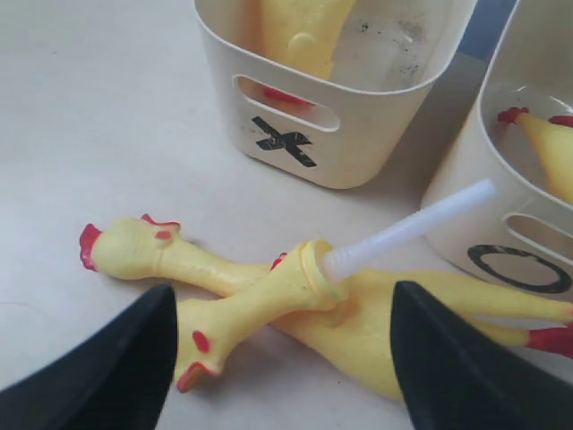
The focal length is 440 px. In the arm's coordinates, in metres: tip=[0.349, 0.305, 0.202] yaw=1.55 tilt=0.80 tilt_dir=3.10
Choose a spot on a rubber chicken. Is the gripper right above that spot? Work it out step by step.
Rubber chicken: pixel (550, 136)
Spot straight below the gripper: (268, 371)
Offset right in the image ≈ 0.195 m
Offset up in the image ≈ 0.155 m
Image right, in the arm's axes = (cos(yaw), sin(yaw)) = (cos(1.55), sin(1.55)) = (0.021, 1.000)
Image up, in the arm's axes = (-sin(yaw), cos(yaw)) = (-1.000, 0.021)
Move = offset right * image right + offset up * image up = 0.195 * (0.021, 1.000) + 0.155 * (-1.000, 0.021) = (-0.151, 0.198) m
Goal = tip + move = (0.349, 0.305) + (-0.151, 0.198) = (0.198, 0.503) m
Distance to move = sqrt((-0.151)^2 + 0.198^2) = 0.249 m
Lined up (within 0.02 m)? 0.249 >= 0.02, so no
